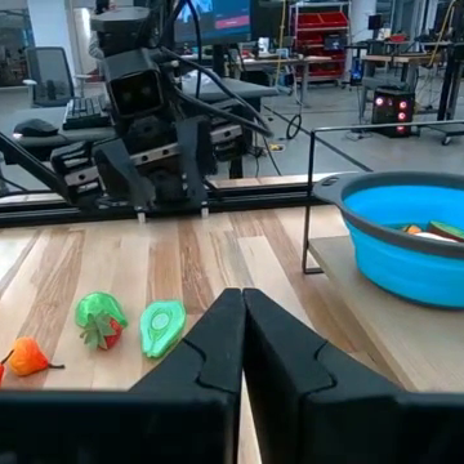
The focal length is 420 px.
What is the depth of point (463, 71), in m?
4.526
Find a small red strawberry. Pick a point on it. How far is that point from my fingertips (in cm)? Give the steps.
Where the fingertips would meet: pixel (245, 305), depth ≈ 10.9 cm
Small red strawberry: pixel (103, 329), depth ≈ 40.8 cm
Ahead = object depth − fingertip depth = 40.8 − 10.9 = 29.9 cm
Right of the fingertips ≈ -10.8 cm
Down from the fingertips ≈ 7.4 cm
Straight-line distance = √(ahead² + right² + down²) = √(29.9² + (-10.8)² + 7.4²) = 32.6 cm
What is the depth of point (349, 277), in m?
0.428
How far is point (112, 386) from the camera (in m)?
0.373
